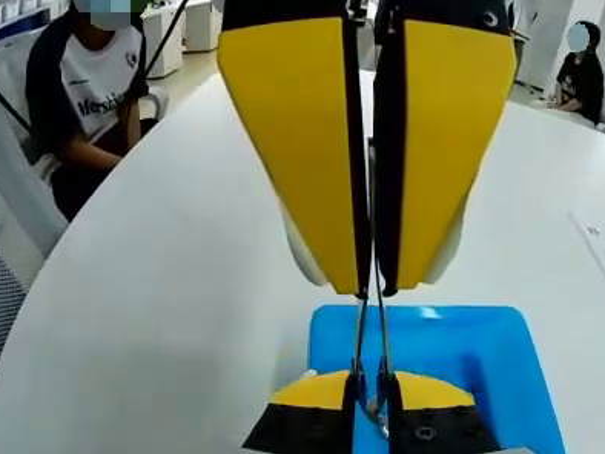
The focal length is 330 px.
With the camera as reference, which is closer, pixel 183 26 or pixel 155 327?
pixel 155 327

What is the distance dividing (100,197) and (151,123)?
711mm

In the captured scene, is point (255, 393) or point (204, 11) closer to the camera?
point (255, 393)

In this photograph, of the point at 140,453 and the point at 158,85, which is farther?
the point at 158,85

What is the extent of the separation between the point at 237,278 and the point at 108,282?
0.113 meters

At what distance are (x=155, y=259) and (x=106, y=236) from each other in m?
0.069

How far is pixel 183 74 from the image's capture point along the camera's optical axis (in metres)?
2.981

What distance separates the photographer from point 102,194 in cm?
31.5

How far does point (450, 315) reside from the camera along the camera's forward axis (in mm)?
158

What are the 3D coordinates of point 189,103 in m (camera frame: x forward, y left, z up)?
(0.498, 0.198, 0.202)

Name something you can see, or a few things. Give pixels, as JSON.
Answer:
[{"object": "tweezers", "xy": [383, 313]}]

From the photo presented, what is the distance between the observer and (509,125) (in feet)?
1.660

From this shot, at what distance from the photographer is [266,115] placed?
0.050 meters

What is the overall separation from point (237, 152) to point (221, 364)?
253 millimetres

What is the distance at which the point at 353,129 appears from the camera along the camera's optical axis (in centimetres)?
5.1

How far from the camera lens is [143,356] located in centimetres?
18.9

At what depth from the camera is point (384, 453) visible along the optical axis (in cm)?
14.4

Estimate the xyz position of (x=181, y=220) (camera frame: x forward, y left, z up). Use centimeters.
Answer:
(28.7, 11.3, 0.6)
